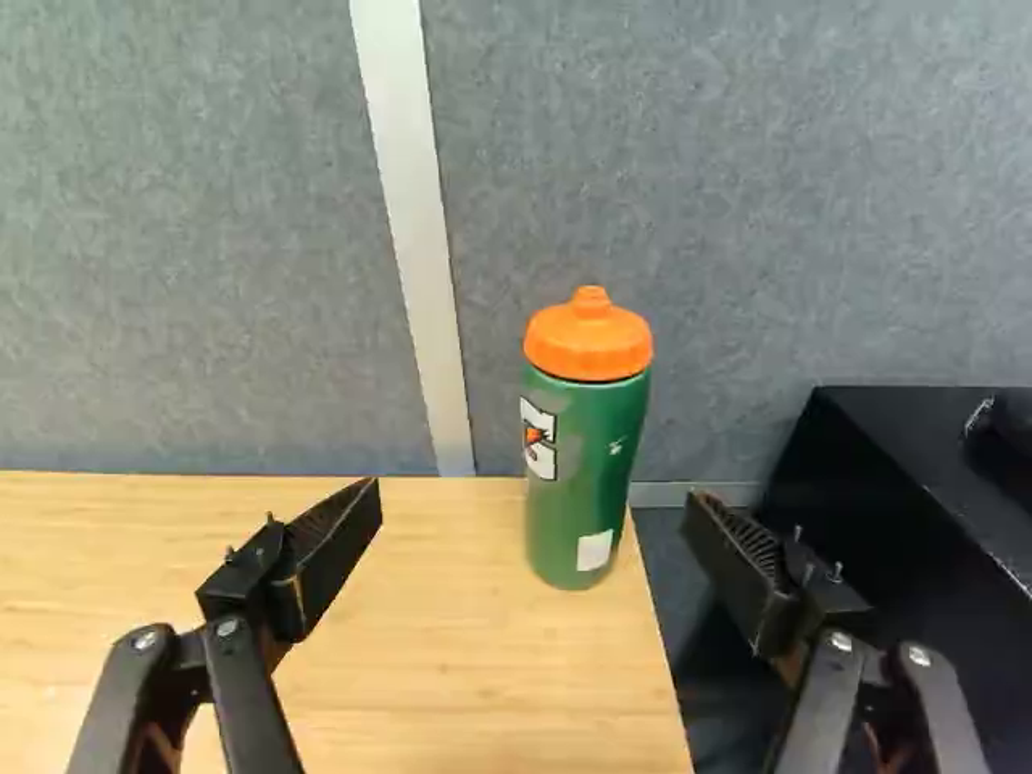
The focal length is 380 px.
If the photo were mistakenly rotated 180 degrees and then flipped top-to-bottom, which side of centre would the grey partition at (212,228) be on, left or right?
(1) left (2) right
2
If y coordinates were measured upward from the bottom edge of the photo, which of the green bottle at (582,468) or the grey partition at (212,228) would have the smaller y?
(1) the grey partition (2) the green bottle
2
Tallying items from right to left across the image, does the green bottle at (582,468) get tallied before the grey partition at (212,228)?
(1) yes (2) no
1
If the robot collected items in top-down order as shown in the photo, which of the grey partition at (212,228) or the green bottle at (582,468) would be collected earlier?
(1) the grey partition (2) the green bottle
1
